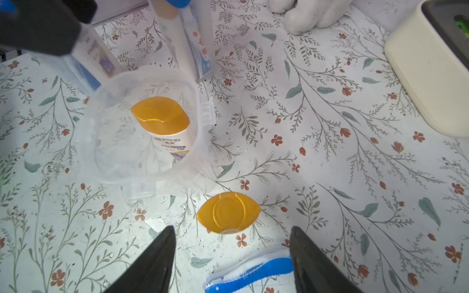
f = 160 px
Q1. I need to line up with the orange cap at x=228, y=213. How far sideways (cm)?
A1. left 0.3 centimetres

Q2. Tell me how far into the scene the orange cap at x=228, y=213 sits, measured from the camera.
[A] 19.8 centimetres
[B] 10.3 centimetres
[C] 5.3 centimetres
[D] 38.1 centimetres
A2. B

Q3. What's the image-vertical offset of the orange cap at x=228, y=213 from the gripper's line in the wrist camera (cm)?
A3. up 0.6 centimetres

